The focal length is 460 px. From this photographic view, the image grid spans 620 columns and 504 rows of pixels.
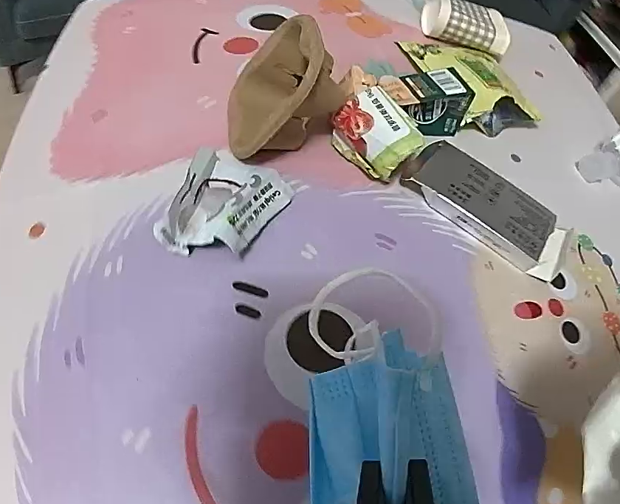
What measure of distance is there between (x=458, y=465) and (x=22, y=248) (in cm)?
29.5

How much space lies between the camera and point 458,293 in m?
0.29

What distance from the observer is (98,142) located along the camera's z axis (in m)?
0.33

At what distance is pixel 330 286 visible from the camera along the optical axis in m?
0.28

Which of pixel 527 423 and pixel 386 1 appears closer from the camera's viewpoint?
pixel 527 423

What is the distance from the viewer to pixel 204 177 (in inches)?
11.96

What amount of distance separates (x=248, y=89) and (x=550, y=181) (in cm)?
27.4

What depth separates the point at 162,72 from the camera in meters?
0.38

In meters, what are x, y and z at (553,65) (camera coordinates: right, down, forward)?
(0.306, -0.271, 0.515)

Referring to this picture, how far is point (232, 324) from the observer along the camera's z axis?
259mm

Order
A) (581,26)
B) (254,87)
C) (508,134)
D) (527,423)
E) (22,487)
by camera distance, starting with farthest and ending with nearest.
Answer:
(581,26) → (508,134) → (254,87) → (527,423) → (22,487)

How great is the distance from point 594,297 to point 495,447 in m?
0.16

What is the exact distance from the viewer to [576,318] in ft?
0.98

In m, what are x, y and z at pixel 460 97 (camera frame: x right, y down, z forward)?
(0.115, -0.131, 0.341)

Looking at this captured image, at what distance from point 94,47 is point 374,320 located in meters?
0.39

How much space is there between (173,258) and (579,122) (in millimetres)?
453

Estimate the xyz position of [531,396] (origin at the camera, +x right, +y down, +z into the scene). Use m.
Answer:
(0.142, 0.090, 0.258)

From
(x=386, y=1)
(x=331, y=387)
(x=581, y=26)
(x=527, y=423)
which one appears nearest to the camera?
(x=331, y=387)

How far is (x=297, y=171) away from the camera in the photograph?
328 millimetres

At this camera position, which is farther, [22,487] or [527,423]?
[527,423]

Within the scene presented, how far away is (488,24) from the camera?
44.5 cm

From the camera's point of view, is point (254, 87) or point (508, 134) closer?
point (254, 87)

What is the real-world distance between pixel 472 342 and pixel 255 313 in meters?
0.14
